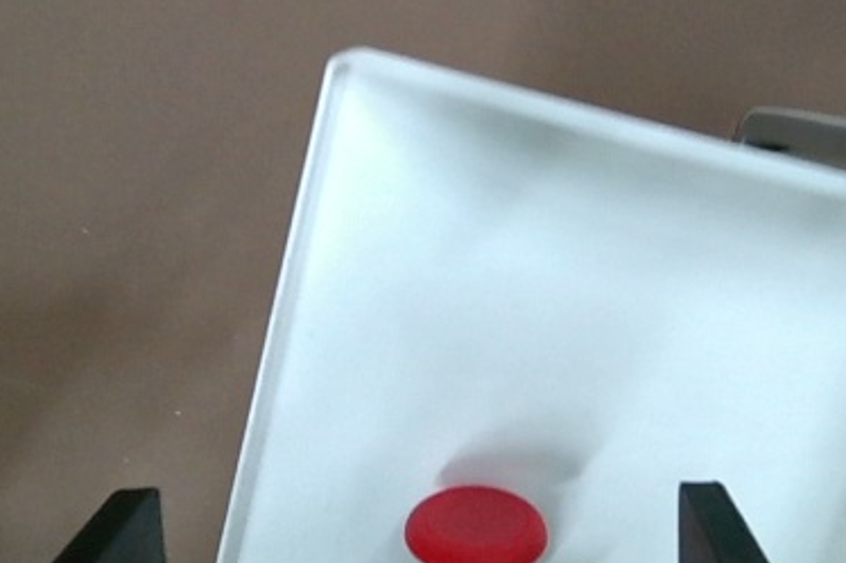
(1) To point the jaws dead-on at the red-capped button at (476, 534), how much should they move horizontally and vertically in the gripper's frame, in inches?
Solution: The alignment correction needed for the red-capped button at (476, 534) in the tool frame is 0.4 inches to the right and 1.7 inches down.
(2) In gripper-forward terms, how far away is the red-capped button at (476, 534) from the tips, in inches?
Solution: The red-capped button at (476, 534) lies ahead of the gripper tips, along the gripper axis, by 2.6 inches.
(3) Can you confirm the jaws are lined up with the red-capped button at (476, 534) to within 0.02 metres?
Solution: nope
